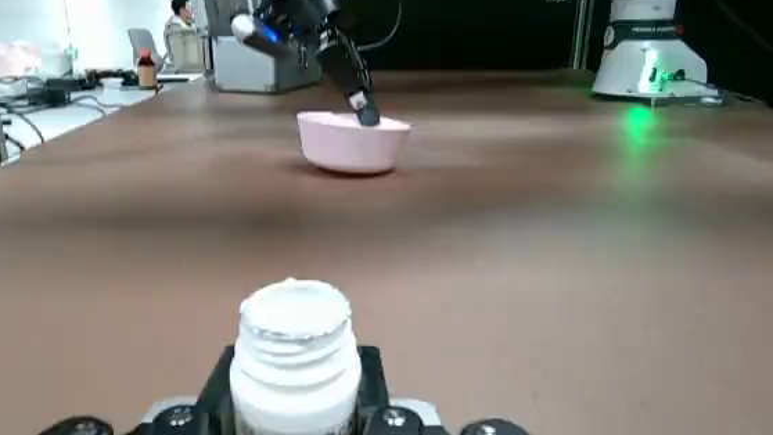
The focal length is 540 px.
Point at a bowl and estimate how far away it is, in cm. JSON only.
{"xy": [355, 141], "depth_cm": 51.8}
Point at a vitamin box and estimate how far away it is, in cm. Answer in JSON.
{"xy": [297, 399], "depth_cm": 12.3}
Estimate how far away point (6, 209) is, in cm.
47.0
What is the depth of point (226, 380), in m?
0.129
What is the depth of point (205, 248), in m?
0.383
